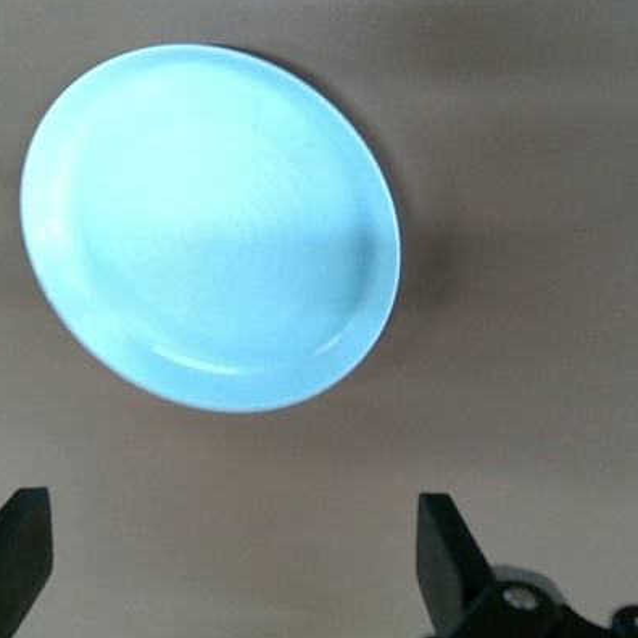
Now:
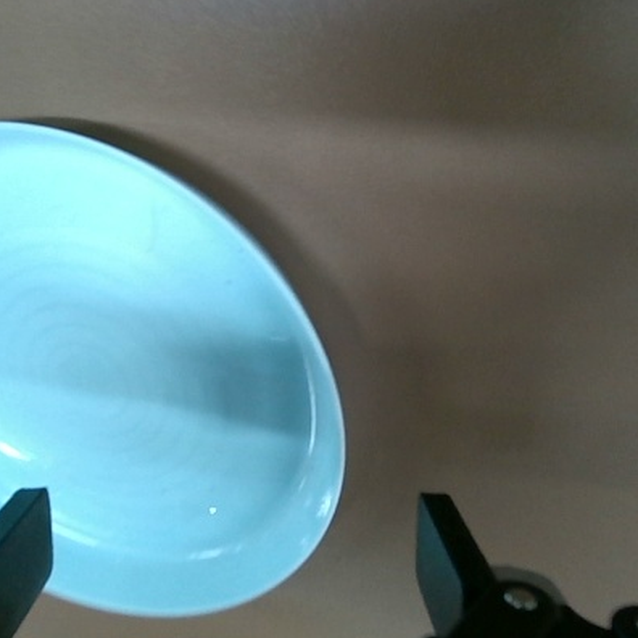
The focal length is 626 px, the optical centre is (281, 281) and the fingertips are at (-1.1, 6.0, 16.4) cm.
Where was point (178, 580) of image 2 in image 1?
[278, 382]
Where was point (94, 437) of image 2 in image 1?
[214, 279]
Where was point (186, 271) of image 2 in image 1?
[279, 140]
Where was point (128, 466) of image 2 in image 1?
[239, 300]
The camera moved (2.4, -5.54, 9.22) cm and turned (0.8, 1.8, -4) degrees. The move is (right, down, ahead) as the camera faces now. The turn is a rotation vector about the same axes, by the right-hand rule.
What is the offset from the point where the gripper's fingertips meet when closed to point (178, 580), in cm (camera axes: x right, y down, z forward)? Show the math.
Match in image 1: (278, 382)
Lens distortion: small
Corrected for the turn = (278, 382) rotated by (-0.8, -1.8, 4) degrees = (251, 390)
Disparity in y = 390 - 580 = -190 px
Pixels from centre = 390 - 281 = 109 px
Depth = (focal length * move down - pixels from centre * move ahead) / disparity = (626 * (-5.54) - 109 * 9.22) / (-190) = (-3468.04 - 1004.98) / (-190) = -4473.02 / (-190) = 23.5 cm
Right of the camera ≈ -3.9 cm
Down from the camera ≈ 11.4 cm
From the fingertips = (right, down, depth) - fingertips = (-3.9, 11.4, 23.5) - (-1.1, 6.0, 16.4) = (-2.8, 5.4, 7.1) cm
Between the fingers? no
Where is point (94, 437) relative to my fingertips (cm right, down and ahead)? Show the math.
Match in image 1: (214, 279)
Lens distortion: small
Corrected for the turn = (214, 279) rotated by (-0.8, -1.8, 4) degrees = (194, 282)
Disparity in y = 282 - 437 = -155 px
Pixels from centre = 282 - 281 = 1 px
Depth = (focal length * move down - pixels from centre * move ahead) / disparity = (626 * (-5.54) - 1 * 9.22) / (-155) = (-3468.04 - 9.22) / (-155) = -3477.26 / (-155) = 22.4 cm
Right of the camera = (x - centre x) * depth / focal length = (94 - 281) * 22.4 / 626 = -6.7 cm
Down from the camera = (y - centre y) * depth / focal length = (437 - 281) * 22.4 / 626 = 5.6 cm
From the fingertips = (right, down, depth) - fingertips = (-6.7, 5.6, 22.4) - (-1.1, 6.0, 16.4) = (-5.6, -0.4, 6.0) cm
Between the fingers? no
